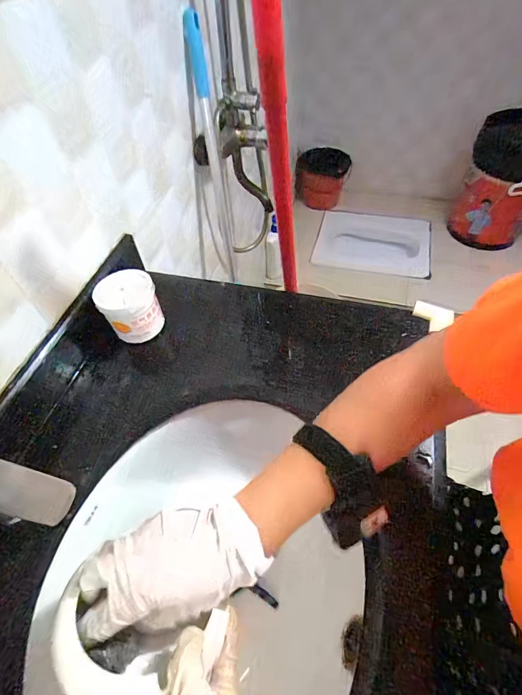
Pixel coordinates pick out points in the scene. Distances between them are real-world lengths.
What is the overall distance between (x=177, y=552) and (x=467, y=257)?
1677 millimetres

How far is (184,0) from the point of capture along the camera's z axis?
618 mm

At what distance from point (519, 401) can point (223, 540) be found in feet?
0.75

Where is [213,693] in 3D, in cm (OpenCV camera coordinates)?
(-3.0, 22.1, 23.4)

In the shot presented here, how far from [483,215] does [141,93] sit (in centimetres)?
145.0

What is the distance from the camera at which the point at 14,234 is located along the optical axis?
1.303 feet

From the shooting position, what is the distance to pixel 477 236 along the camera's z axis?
1.65 m

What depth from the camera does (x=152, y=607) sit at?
0.26 meters

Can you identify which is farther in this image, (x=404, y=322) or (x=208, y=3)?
(x=208, y=3)

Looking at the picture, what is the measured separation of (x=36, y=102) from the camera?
406mm

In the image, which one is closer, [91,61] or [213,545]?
[213,545]

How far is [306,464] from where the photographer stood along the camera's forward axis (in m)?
0.29

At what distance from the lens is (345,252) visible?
74.69 inches

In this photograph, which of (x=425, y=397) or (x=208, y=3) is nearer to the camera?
(x=425, y=397)

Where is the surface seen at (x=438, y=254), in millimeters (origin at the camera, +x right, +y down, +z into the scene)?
(763, -399, 1583)

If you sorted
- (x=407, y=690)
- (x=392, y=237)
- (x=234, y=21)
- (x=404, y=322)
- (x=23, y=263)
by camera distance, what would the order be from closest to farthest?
(x=407, y=690)
(x=23, y=263)
(x=404, y=322)
(x=234, y=21)
(x=392, y=237)

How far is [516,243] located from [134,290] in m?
1.63

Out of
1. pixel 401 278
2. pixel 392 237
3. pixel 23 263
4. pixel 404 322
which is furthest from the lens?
pixel 392 237

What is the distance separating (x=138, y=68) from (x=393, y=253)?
153.9 cm

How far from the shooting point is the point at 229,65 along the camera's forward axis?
697 millimetres

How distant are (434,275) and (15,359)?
1544 mm

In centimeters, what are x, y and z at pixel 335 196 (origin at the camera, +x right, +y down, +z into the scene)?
(36.3, -73.6, 178.8)

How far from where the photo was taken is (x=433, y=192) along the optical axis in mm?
1767
